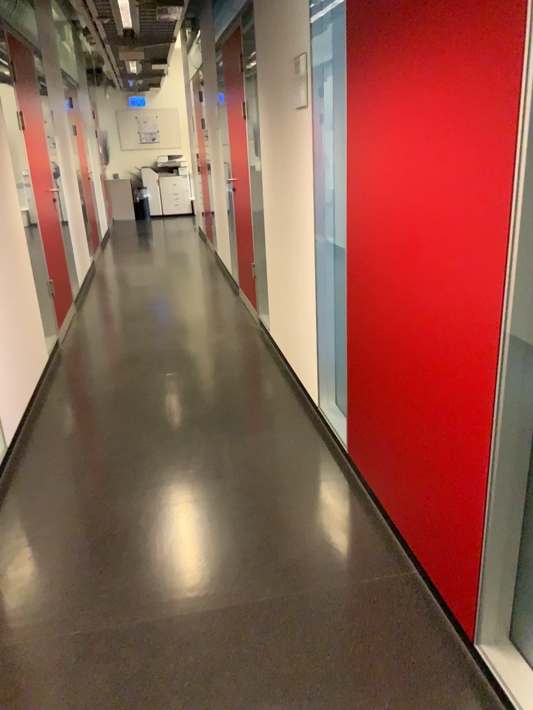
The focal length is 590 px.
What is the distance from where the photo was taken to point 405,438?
1.90 metres

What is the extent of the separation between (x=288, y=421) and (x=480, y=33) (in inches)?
83.0

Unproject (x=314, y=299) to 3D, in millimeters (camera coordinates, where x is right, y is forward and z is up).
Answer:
(229, 2799, 226)

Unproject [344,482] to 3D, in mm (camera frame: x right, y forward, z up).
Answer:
(330, 2473, -567)

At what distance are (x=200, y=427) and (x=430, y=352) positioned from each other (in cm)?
165

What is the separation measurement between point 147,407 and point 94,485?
789 mm

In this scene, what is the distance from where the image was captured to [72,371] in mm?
3859

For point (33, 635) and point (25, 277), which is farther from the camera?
point (25, 277)

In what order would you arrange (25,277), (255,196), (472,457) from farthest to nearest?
(255,196), (25,277), (472,457)

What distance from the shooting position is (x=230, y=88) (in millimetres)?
4434

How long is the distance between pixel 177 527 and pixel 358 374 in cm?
91

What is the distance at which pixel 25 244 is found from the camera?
3.44 meters

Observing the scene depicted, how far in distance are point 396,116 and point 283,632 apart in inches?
60.4

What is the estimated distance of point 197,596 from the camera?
191cm

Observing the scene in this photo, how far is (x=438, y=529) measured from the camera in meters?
1.72

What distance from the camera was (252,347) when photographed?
13.8ft

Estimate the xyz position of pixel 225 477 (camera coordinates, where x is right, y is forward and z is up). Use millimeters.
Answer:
(-176, 2572, -566)

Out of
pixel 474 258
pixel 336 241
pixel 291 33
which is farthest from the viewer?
pixel 291 33

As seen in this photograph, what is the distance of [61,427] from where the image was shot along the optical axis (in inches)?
122

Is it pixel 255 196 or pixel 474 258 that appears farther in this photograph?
pixel 255 196

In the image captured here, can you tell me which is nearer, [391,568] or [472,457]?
[472,457]

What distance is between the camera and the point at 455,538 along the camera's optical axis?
1.61 m

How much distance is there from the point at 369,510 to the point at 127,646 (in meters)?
1.01
